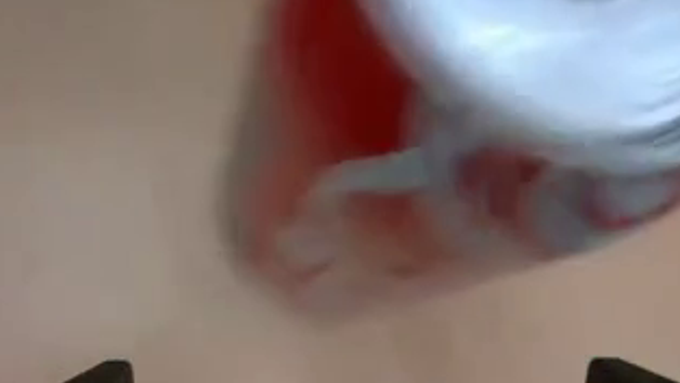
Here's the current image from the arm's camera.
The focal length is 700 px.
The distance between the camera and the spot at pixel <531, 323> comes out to 7.8 in.
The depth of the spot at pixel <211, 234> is 7.3 in.
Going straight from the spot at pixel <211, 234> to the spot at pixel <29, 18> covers 3.0 in.
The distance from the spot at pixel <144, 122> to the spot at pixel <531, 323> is 4.7 in.
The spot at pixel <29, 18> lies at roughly 7.4 in from the camera.
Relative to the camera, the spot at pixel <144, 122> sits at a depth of 7.4 in.
